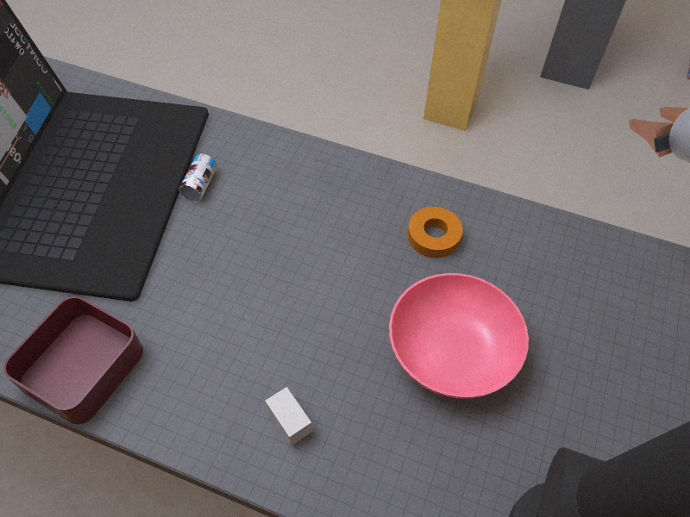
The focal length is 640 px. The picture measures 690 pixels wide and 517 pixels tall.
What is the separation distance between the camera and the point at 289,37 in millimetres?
2486

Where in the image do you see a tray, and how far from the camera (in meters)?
(74, 359), 0.764 meters

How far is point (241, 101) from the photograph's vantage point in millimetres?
2285

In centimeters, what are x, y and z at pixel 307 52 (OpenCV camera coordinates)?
(-14.2, -77.8, 243.6)

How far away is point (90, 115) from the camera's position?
0.981 m

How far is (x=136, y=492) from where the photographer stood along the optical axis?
5.022 feet

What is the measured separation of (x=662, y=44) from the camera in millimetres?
2482

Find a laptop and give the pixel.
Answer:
(83, 177)

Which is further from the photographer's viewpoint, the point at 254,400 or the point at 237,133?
the point at 237,133

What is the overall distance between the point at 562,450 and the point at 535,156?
1.730 meters

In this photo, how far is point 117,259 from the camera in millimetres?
833

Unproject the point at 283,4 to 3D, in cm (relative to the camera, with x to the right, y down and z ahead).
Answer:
(-24.9, -102.7, 260.2)

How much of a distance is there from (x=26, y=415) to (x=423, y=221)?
1.276 meters

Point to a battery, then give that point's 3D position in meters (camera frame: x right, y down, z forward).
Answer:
(197, 177), at (-0.203, -0.111, 0.887)

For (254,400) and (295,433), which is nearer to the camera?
(295,433)

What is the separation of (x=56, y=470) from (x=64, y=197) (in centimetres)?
94.9

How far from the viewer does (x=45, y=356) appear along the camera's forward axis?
766 mm

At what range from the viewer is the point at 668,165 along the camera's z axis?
213.2 centimetres

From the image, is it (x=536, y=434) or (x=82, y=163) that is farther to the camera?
(x=82, y=163)

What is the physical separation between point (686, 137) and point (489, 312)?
29.5cm
